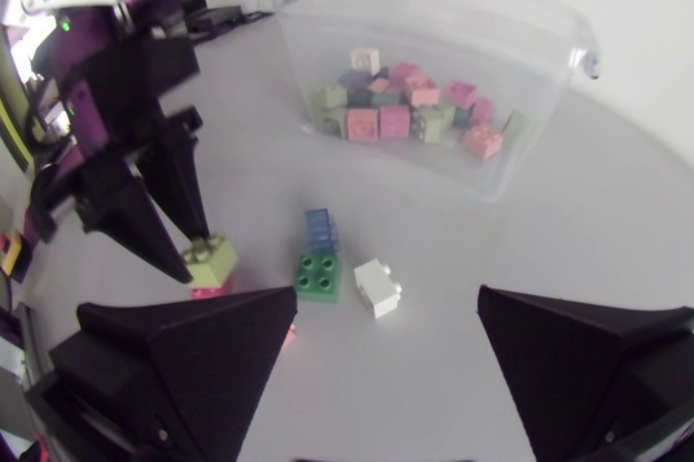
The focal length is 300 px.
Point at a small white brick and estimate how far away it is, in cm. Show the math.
Location: (381, 287)
Opposite edges: (363, 295), (391, 279)
Apparent size = sqrt((391 - 363)^2 + (295 - 279)^2) = 32 px
Actual size ≈ 2.3 cm
Distance = focal length * actual size / apparent size = 300 * 2.3 / 32 = 21.6 cm
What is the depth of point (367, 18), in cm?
17.1
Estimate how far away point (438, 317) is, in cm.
21.7
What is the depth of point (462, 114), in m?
0.215
